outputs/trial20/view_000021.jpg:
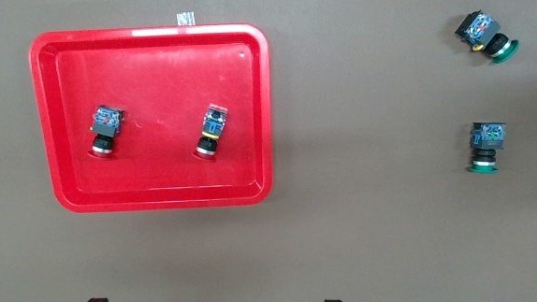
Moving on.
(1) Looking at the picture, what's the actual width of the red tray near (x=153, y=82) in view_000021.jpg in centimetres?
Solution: ~33.3 cm.
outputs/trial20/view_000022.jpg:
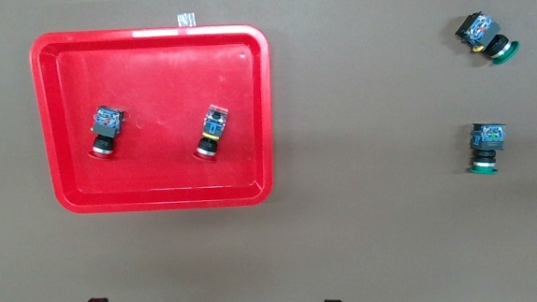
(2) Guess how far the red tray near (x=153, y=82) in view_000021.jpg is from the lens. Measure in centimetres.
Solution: ~53.4 cm.
